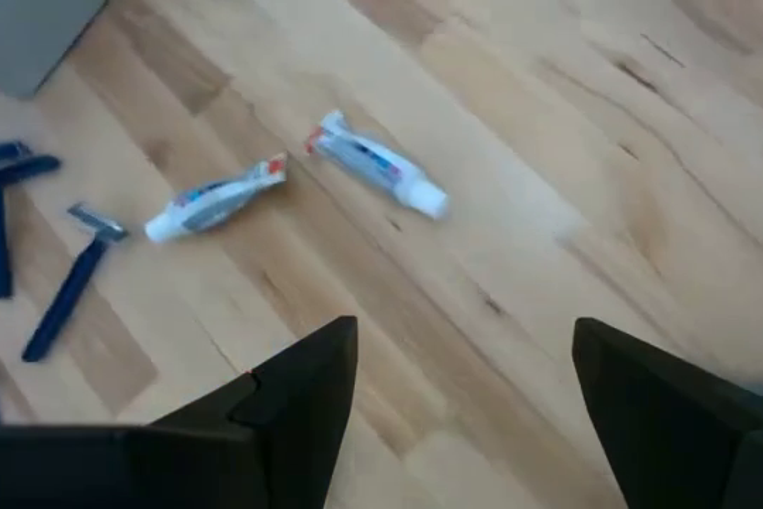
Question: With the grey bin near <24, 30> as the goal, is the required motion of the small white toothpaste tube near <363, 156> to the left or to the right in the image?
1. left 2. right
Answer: 1.

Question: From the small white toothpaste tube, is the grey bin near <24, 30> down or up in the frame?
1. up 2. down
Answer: 1.

